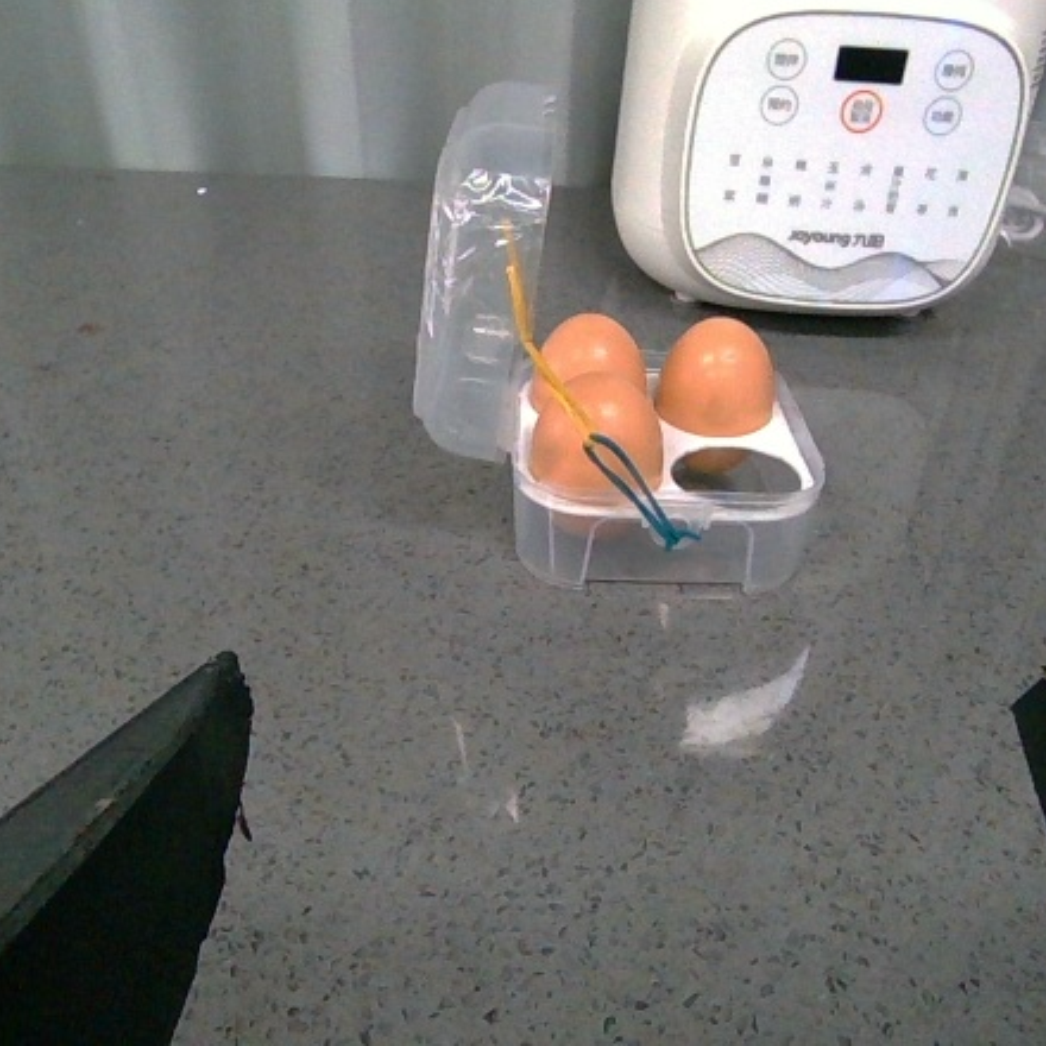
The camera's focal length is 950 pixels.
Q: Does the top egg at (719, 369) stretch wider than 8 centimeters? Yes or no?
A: No
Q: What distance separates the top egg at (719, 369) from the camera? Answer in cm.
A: 32.8 centimeters
